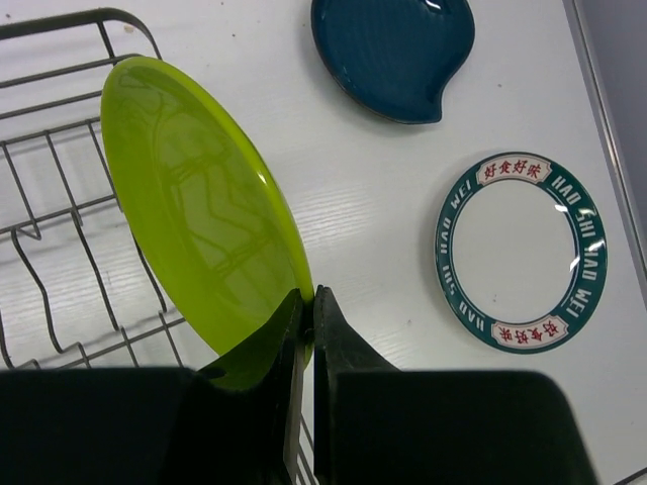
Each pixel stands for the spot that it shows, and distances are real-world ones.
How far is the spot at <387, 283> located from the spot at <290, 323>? Best guess: 27.8 centimetres.
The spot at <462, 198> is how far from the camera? It's about 38.7 centimetres away.
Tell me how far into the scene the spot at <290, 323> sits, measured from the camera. Somewhere near 10.5 centimetres.
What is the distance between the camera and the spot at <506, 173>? It's about 40.2 centimetres away.
